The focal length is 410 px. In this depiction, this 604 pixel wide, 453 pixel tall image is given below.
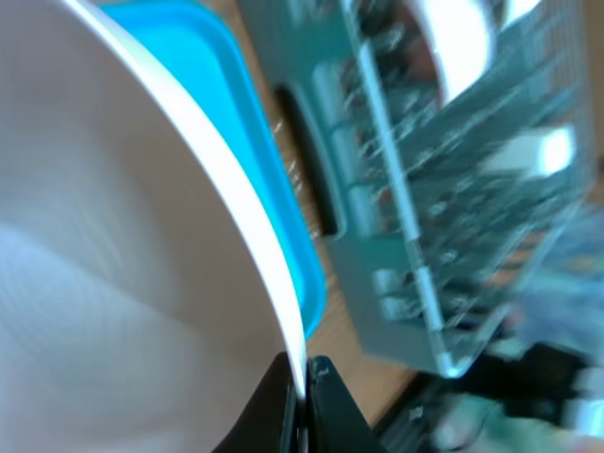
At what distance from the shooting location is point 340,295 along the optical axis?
43.8 centimetres

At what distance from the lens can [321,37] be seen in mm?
310

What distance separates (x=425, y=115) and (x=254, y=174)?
264 millimetres

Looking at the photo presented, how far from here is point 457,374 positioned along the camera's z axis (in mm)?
401

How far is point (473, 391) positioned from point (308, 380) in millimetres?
503

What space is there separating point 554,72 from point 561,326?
724mm

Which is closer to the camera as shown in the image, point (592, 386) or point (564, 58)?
point (592, 386)

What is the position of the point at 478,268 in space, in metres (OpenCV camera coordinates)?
(0.237, 0.056, 0.545)

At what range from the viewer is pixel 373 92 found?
1.005ft

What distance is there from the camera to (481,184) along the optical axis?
1.875 feet

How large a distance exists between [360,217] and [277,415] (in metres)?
0.316

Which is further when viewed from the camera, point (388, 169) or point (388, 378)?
point (388, 378)

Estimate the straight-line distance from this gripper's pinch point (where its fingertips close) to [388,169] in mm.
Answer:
255

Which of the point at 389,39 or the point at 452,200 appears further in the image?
the point at 452,200

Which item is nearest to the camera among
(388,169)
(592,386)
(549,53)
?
(388,169)

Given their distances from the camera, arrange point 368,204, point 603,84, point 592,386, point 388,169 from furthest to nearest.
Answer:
point 603,84 → point 592,386 → point 368,204 → point 388,169

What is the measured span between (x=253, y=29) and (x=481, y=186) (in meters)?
0.388

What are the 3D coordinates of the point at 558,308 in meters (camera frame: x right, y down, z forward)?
(0.668, 0.215, 1.054)

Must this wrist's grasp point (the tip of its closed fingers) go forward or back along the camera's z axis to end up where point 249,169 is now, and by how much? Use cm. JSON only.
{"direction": "forward", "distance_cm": 25.5}

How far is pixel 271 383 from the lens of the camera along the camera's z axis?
76 mm

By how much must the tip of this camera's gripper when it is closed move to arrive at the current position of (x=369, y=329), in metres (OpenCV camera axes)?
(0.072, 0.075, 0.339)

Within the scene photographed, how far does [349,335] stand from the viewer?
1.464 feet

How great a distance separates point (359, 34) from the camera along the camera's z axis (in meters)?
0.293

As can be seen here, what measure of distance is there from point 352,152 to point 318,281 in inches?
4.96

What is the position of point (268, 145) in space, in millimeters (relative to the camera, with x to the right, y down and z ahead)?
(-28, -69, 347)

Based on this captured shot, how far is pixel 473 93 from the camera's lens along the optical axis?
22.72 inches

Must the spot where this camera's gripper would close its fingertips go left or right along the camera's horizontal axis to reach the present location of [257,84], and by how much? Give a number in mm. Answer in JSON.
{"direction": "left", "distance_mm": 38}
